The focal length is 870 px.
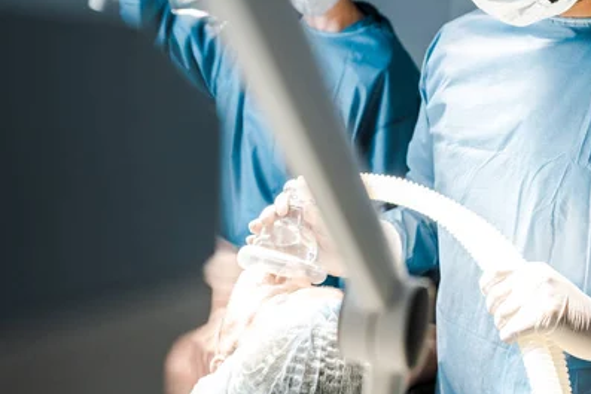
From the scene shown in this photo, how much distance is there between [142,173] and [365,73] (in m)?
1.80

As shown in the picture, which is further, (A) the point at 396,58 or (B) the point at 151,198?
(A) the point at 396,58

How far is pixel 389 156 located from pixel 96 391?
1745 millimetres

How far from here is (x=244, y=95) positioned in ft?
7.31

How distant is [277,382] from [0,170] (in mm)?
1179

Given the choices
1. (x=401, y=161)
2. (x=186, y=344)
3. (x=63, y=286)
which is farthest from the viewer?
(x=401, y=161)

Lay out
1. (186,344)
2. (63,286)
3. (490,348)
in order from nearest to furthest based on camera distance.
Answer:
(63,286)
(186,344)
(490,348)

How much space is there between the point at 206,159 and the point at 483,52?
1.38 metres

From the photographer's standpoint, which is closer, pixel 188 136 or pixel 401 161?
pixel 188 136

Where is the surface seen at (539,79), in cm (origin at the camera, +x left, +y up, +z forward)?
(-43, 21, 152)

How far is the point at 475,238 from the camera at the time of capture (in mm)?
1347

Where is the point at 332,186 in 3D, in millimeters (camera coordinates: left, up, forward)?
(-14, 4, 337)

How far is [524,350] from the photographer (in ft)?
4.22

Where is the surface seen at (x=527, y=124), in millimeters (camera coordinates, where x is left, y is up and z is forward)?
(-400, 126, 1491)

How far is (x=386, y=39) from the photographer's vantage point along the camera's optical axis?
84.7 inches

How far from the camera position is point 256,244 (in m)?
1.69

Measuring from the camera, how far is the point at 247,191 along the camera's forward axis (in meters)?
2.18

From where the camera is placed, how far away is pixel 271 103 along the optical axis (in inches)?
12.1

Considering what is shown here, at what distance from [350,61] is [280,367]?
920 mm

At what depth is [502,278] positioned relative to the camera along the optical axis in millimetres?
1342

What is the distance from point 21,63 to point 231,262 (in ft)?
3.76

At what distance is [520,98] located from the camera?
1.52m

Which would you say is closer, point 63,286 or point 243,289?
point 63,286
